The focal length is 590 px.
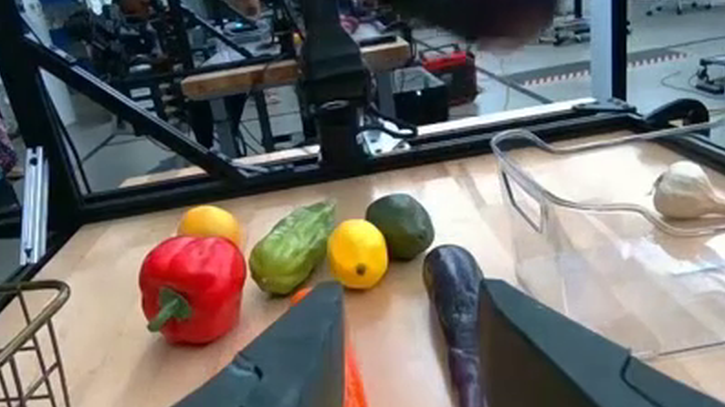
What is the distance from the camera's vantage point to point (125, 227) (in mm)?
726

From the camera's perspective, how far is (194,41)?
2.535 meters

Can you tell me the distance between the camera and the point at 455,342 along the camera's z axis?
0.357 m

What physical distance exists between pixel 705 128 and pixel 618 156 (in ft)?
0.298

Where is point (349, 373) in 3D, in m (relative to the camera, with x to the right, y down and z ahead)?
(-0.008, 0.100, 0.348)

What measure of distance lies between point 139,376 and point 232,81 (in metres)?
1.695

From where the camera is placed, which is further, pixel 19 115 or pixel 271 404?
pixel 19 115

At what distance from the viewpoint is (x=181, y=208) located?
0.762 m

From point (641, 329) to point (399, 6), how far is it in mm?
258

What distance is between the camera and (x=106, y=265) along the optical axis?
2.025ft

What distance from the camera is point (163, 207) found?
76.4 cm

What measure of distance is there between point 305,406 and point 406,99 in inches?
95.48

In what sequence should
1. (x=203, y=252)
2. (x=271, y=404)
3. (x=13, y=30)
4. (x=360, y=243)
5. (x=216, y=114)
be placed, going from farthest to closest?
(x=216, y=114) → (x=13, y=30) → (x=360, y=243) → (x=203, y=252) → (x=271, y=404)

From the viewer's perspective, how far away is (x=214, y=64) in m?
2.166

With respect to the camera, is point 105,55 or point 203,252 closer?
point 203,252

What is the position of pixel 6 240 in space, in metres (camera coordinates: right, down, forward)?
(-0.483, 0.049, 0.784)

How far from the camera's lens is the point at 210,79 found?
78.74 inches

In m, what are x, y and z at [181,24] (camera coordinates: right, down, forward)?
(-0.725, -0.715, 2.361)

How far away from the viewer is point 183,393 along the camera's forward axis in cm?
38.6

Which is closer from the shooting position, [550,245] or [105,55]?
[550,245]

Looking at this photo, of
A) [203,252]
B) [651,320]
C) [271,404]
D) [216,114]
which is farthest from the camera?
[216,114]

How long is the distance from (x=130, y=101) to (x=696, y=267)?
0.634 m

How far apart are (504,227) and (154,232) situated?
1.325 feet
